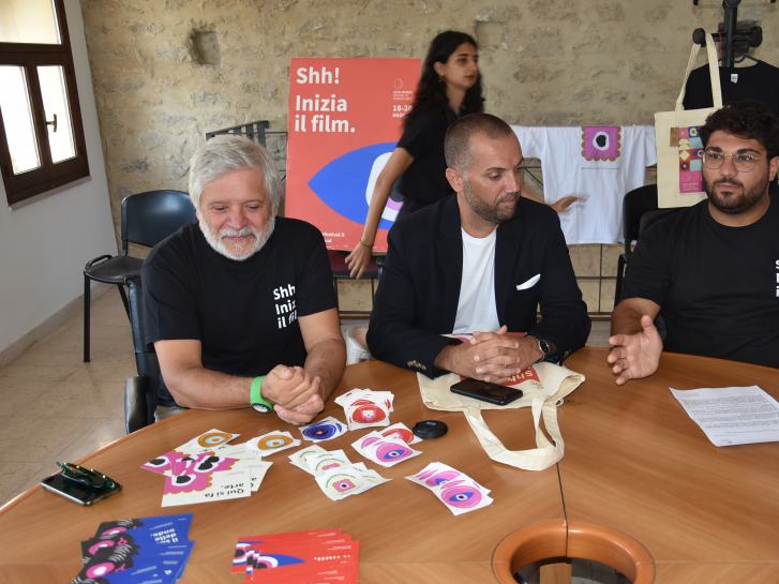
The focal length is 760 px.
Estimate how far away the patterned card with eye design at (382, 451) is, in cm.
164.0
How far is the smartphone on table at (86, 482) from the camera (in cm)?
150.2
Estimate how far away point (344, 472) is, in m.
1.545
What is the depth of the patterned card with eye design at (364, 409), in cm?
182.4
